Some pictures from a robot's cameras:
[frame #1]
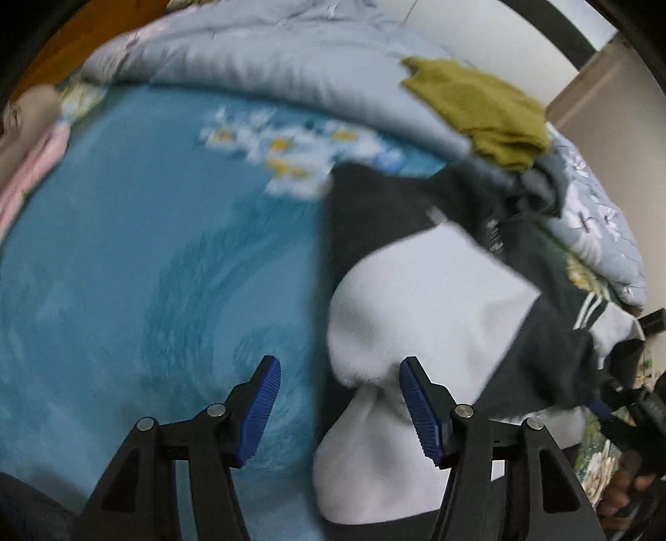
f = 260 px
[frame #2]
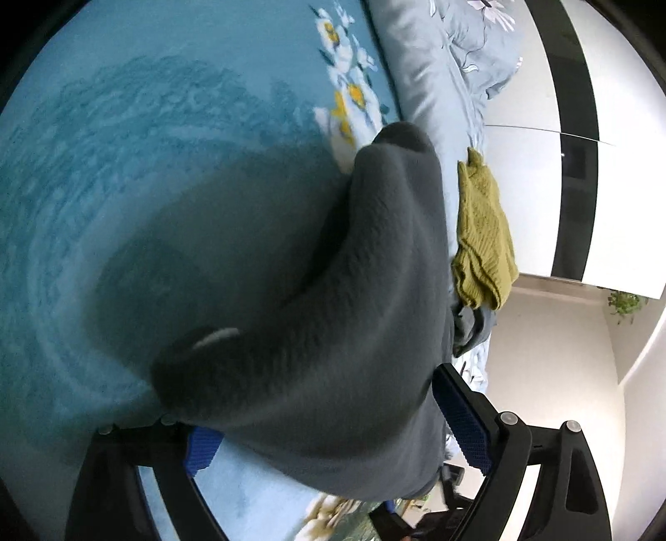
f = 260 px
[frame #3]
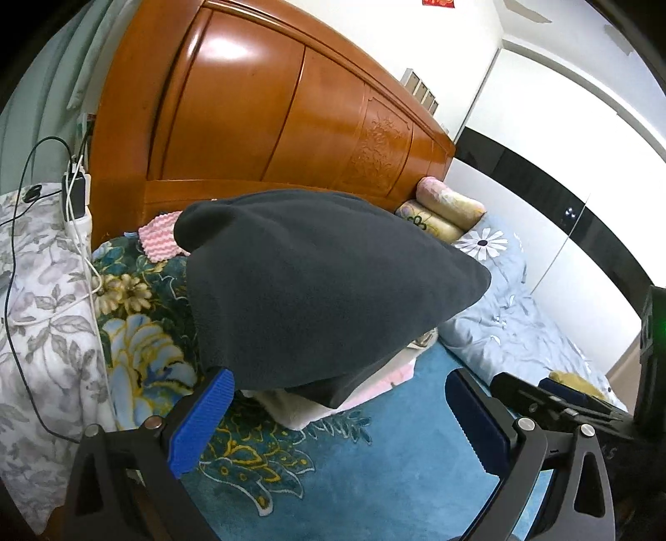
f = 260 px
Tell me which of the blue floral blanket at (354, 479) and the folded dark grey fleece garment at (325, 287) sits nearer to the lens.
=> folded dark grey fleece garment
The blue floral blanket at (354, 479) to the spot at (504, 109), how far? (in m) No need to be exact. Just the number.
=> 2.25
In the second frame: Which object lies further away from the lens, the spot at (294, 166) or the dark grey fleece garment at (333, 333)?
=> spot at (294, 166)
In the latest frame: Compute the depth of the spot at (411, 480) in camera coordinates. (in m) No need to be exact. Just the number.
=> 0.26
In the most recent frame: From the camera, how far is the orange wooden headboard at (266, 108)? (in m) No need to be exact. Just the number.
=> 0.46
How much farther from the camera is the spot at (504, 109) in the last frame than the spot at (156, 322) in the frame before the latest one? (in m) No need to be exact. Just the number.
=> 1.17
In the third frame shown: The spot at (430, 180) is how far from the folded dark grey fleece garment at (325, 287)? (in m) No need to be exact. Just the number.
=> 1.30
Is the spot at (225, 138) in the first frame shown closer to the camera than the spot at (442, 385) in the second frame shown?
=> No.
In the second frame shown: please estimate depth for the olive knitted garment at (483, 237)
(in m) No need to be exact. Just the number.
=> 0.33
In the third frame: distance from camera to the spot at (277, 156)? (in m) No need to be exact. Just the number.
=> 0.57
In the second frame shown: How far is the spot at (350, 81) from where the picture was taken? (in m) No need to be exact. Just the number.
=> 0.15
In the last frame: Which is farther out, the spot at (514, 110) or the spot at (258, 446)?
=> spot at (514, 110)
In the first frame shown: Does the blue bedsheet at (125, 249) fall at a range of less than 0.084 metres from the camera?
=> No.
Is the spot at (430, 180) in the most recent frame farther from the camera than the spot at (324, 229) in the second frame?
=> Yes.
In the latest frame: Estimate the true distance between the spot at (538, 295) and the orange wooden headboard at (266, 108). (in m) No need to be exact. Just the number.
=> 1.91
